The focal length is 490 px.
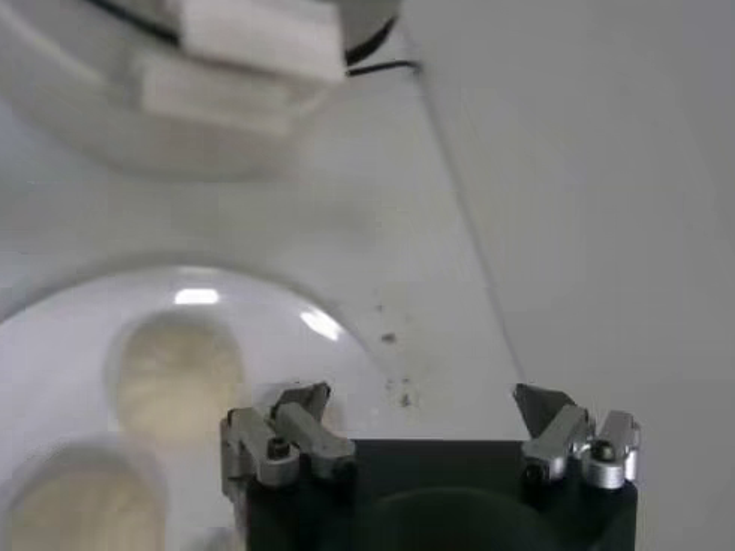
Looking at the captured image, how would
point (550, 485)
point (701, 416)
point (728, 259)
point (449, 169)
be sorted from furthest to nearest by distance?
point (449, 169) → point (701, 416) → point (728, 259) → point (550, 485)

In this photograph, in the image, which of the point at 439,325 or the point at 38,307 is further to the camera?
the point at 439,325

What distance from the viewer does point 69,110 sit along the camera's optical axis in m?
0.322

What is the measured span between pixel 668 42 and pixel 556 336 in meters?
0.280

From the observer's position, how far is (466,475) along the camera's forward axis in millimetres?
147

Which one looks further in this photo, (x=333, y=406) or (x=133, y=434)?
(x=333, y=406)

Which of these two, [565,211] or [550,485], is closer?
[550,485]

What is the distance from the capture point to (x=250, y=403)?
0.357m

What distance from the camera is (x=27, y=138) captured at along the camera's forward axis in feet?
1.161

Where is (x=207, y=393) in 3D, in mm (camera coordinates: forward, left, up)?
(306, 97, -72)

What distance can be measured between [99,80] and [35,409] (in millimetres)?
193

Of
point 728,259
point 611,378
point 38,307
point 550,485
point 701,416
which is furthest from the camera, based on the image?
point 611,378

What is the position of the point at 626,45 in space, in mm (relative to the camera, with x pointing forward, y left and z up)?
(400, -220, 195)

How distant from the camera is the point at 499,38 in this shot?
508 millimetres

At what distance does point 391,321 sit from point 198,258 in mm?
175

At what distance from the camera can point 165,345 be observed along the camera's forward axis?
0.306 meters

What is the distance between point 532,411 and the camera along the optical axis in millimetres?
197

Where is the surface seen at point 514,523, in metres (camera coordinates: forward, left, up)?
(0.123, -0.038, -0.064)

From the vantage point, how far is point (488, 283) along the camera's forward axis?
1.759 ft

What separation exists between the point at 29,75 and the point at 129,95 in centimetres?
6.2

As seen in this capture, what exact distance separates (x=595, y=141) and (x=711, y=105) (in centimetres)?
9.7

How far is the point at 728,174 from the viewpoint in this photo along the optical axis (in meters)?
0.350

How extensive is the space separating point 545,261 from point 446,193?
135mm
